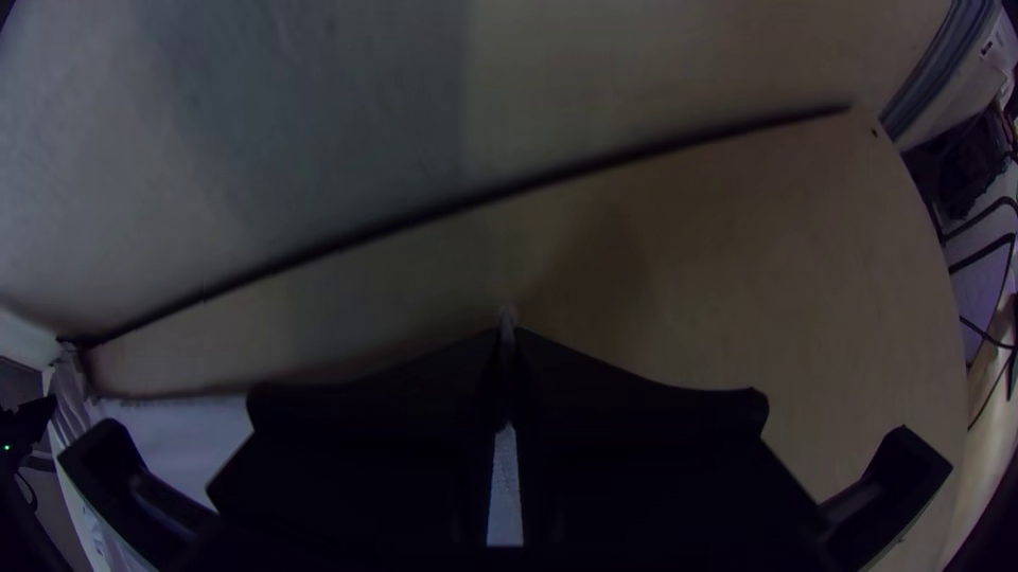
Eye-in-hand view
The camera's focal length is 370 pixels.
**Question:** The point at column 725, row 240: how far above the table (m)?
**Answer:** 0.000 metres

